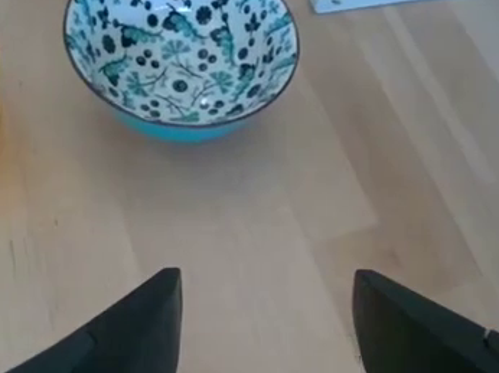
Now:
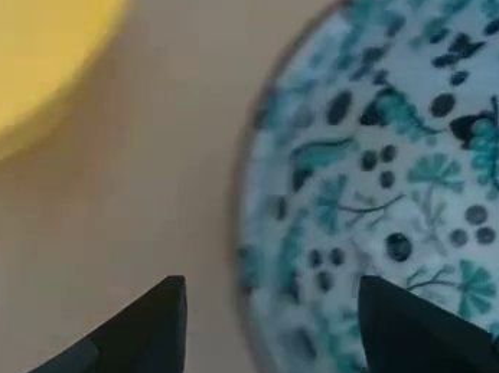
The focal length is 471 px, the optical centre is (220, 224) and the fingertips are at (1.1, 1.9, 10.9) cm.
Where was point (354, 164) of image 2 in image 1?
[135, 65]
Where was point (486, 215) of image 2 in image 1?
[206, 51]
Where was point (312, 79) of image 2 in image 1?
[81, 30]
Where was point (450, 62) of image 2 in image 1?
[138, 0]
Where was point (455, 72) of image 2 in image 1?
[144, 3]
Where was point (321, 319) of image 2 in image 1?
[162, 125]
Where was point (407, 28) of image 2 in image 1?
out of view
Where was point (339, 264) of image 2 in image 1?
[157, 105]
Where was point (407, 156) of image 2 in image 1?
[156, 50]
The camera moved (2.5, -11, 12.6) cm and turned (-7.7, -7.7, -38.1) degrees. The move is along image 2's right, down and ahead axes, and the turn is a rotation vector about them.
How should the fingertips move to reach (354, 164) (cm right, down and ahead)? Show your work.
Match in image 1: (135, 65)
Lens distortion: small
With the camera's turn undone = (135, 65) rotated by (7.7, 7.7, 38.1) degrees = (335, -4)
Parallax in y = -4 - 164 = -168 px
Pixels from centre = -4 - 224 = -228 px
Depth = (focal length · move down - pixels from centre · move ahead) / parallax = (471 · (-11) - (-228) · 12.6) / (-168) = (-5181 - (-2872.8)) / (-168) = -2308.2 / (-168) = 13.7 cm
Right of the camera = (x - centre x) · depth / focal length = (354 - 220) · 13.7 / 471 = 3.9 cm
Down from the camera = (y - centre y) · depth / focal length = (164 - 224) · 13.7 / 471 = -1.7 cm
From the fingertips = (right, down, depth) - fingertips = (3.9, -1.7, 13.7) - (1.1, 1.9, 10.9) = (2.8, -3.6, 2.8) cm
Between the fingers? no
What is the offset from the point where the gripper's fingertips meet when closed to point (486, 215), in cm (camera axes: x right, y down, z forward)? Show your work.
Match in image 1: (206, 51)
Lens distortion: small
With the camera's turn undone = (206, 51) rotated by (7.7, 7.7, 38.1) degrees = (406, 27)
Parallax in y = 27 - 215 = -188 px
Pixels from centre = 27 - 224 = -197 px
Depth = (focal length · move down - pixels from centre · move ahead) / parallax = (471 · (-11) - (-197) · 12.6) / (-188) = (-5181 - (-2482.2)) / (-188) = -2698.8 / (-188) = 14.4 cm
Right of the camera = (x - centre x) · depth / focal length = (486 - 220) · 14.4 / 471 = 8.1 cm
Down from the camera = (y - centre y) · depth / focal length = (215 - 224) · 14.4 / 471 = -0.3 cm
From the fingertips = (right, down, depth) - fingertips = (8.1, -0.3, 14.4) - (1.1, 1.9, 10.9) = (7.0, -2.2, 3.5) cm
Between the fingers? no
